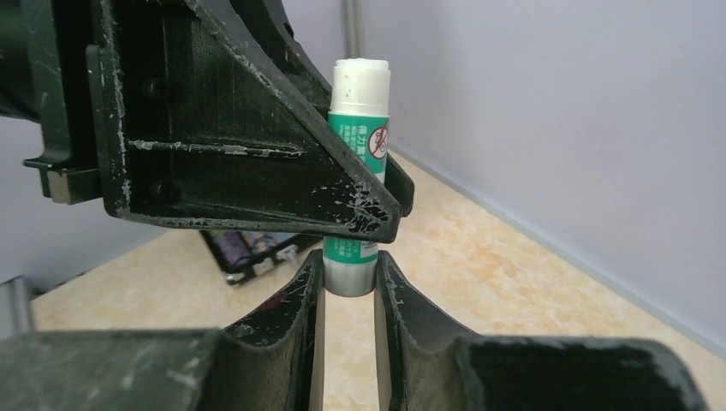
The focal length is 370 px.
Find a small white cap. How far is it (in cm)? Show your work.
Pixel: (361, 74)
Endpoints: (332, 85), (389, 88)
Size in the image = sqrt((389 - 332)^2 + (88 - 85)^2) = 57 px
True size ≈ 1.7 cm
Distance = focal length * true size / size in the image = 370 * 1.7 / 57 = 11.0 cm
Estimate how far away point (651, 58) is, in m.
0.420
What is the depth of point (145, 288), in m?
0.595
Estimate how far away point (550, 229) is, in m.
0.637
